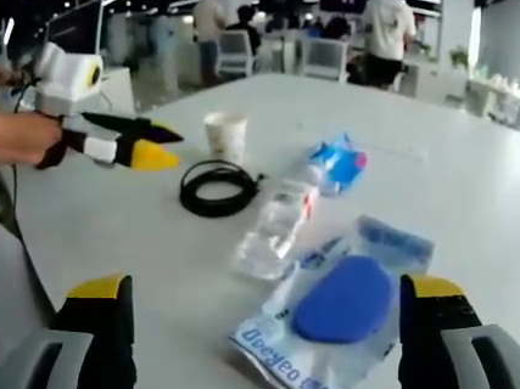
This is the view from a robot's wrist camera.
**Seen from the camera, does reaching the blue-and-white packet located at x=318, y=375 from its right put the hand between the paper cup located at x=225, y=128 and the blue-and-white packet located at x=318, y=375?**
No.

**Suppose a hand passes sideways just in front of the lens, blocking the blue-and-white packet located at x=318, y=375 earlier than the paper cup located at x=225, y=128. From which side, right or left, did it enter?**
Right.

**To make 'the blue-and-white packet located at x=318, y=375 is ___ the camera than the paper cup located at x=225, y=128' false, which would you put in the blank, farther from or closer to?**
Farther from.

